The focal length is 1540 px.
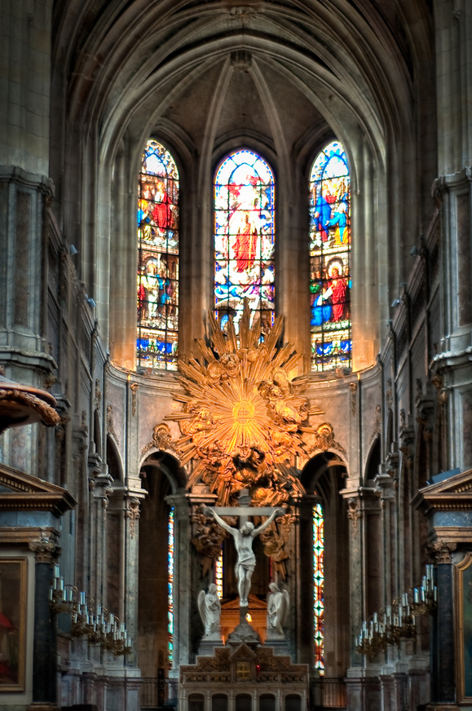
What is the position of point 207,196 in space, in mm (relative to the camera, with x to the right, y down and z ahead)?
(-760, -4246, 41129)

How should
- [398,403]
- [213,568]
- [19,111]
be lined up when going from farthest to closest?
[213,568] → [398,403] → [19,111]

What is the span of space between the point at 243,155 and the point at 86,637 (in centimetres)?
1640

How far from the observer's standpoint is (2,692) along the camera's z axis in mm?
20863

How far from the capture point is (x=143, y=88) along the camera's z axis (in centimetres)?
3700

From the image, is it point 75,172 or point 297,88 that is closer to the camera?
point 75,172

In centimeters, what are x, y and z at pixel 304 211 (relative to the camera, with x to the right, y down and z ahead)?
(182, -382, 4095)

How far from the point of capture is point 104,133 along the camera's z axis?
36024 millimetres

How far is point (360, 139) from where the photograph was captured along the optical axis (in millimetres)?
38771

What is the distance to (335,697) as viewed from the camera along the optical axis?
38.1m

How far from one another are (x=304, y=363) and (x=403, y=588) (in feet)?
33.8

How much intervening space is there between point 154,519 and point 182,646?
3974mm

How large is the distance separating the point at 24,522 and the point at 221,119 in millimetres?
22304

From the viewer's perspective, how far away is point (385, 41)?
33060 millimetres

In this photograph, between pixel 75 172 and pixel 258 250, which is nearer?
pixel 75 172

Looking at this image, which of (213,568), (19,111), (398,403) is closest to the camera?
(19,111)

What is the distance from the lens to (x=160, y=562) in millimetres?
40195

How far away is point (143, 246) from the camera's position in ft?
131

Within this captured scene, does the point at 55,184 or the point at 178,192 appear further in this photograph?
the point at 178,192

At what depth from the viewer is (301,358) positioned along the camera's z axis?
3955 centimetres

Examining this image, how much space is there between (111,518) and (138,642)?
4391 millimetres

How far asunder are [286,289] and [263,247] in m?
1.68

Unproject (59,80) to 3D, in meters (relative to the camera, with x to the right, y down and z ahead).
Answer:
(-3.51, -5.46, 30.68)
